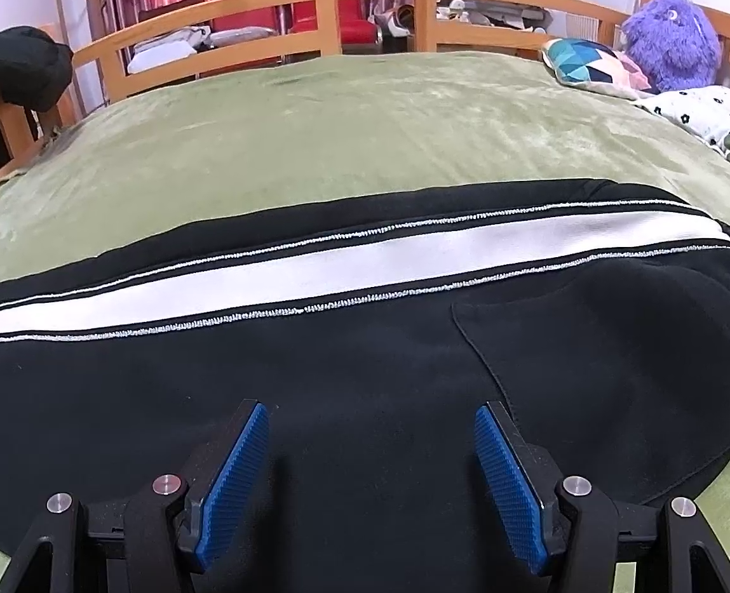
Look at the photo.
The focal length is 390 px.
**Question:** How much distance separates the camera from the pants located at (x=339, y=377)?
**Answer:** It's 7.6 inches away.

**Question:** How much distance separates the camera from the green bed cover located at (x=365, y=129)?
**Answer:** It's 20.5 inches away.

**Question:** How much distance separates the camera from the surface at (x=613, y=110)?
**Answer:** It's 25.8 inches away.

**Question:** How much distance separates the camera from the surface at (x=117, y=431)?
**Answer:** It's 7.0 inches away.

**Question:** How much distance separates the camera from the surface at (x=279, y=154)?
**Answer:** It's 18.8 inches away.

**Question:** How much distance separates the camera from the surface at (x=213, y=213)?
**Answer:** It's 14.9 inches away.

